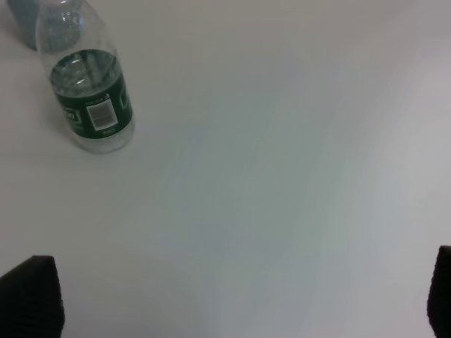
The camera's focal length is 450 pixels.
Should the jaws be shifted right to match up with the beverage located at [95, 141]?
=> No.
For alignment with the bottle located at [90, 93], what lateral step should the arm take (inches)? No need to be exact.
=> 4 inches to the left.
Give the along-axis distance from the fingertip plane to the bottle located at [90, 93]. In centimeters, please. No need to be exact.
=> 25 centimeters.
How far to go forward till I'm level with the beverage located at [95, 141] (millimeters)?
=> 274 millimeters.
